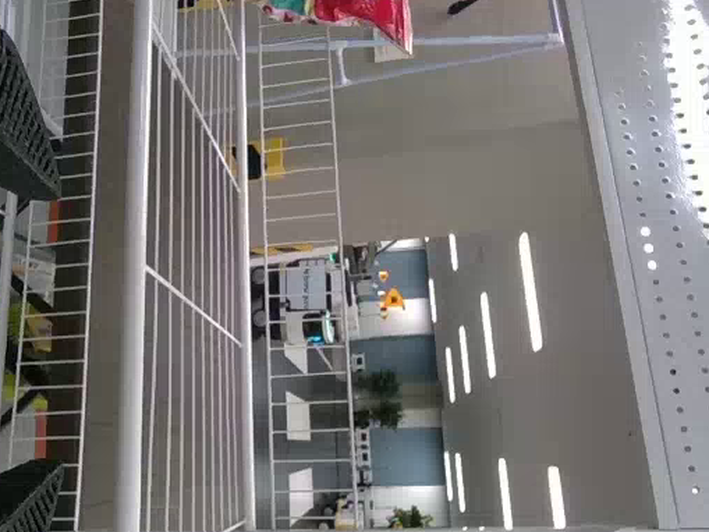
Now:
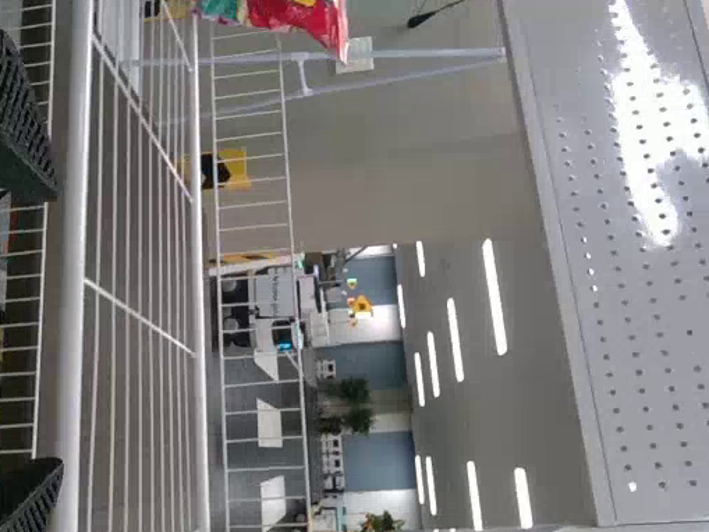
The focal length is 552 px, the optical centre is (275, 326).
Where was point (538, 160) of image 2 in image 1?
[598, 149]
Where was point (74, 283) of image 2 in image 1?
[138, 269]
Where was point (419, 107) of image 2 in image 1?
[460, 97]
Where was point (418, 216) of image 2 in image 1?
[458, 207]
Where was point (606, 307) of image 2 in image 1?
[670, 301]
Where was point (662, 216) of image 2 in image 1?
out of view
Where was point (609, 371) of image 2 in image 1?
[673, 367]
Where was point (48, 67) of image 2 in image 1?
[95, 57]
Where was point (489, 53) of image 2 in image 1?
[534, 40]
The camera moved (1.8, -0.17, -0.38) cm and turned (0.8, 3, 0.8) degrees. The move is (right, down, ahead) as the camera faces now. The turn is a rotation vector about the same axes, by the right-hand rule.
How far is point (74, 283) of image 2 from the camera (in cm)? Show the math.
Same point in image 1: (138, 269)
Lens distortion: small
With the camera's turn undone = (138, 269) rotated by (-0.8, -3, -0.8) degrees = (106, 278)
Disparity in x = 106 - 74 = 32 px
Pixels from centre = 106 - 275 = -169 px
Depth = (focal length * move right - pixels from centre * move ahead) / disparity = (552 * 1.8 - (-169) * (-0.38)) / 32 = (993.6 - 64.22) / 32 = 929.38 / 32 = 29.0 cm
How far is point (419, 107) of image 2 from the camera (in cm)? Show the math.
Same point in image 1: (460, 97)
Lens distortion: small
With the camera's turn undone = (460, 97) rotated by (-0.8, -3, -0.8) degrees = (424, 107)
Disparity in x = 424 - 419 = 5 px, too small to triangulate
Depth: about 167.1 cm
